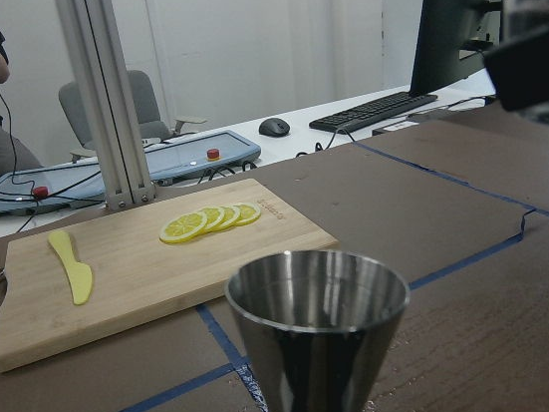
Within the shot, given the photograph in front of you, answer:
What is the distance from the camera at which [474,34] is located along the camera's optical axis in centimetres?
107.6

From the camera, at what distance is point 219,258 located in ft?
1.575

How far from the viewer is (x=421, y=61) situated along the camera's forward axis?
93.9 cm

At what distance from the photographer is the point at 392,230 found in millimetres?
534

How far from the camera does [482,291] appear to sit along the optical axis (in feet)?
1.363

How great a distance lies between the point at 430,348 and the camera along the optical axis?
35.8 centimetres

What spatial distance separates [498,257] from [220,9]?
95.18 inches

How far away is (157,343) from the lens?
39.6cm

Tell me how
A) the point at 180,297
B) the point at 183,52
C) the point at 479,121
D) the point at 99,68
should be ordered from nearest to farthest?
the point at 180,297 → the point at 99,68 → the point at 479,121 → the point at 183,52

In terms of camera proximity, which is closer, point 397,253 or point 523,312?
point 523,312

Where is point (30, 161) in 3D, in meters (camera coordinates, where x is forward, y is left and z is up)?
(1.316, 0.691, 0.127)

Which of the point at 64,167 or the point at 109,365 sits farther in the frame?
the point at 64,167

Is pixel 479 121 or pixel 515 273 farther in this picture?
pixel 479 121

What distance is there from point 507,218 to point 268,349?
49.7 cm

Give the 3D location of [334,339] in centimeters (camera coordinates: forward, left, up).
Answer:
(10.7, -1.4, -3.1)

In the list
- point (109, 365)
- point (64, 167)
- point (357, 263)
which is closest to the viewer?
point (357, 263)

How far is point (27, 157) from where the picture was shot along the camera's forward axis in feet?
4.336

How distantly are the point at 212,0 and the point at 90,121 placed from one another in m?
2.145

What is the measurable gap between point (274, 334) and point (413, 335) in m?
0.295

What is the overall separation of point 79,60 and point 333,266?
0.540 metres

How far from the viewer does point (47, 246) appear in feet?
1.784

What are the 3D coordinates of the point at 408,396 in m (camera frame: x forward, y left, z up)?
(0.319, -0.092, -0.131)

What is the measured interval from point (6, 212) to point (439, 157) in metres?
0.860
